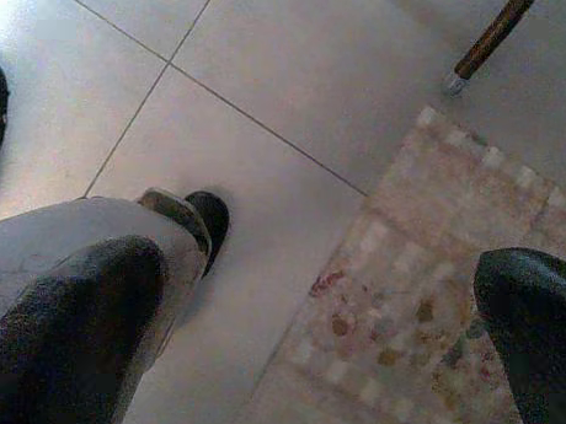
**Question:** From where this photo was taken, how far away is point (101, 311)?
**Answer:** 0.075 m

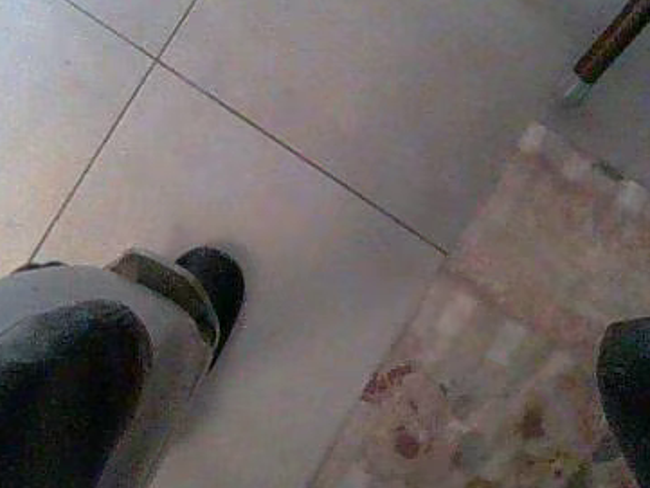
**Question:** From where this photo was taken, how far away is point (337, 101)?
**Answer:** 0.599 m

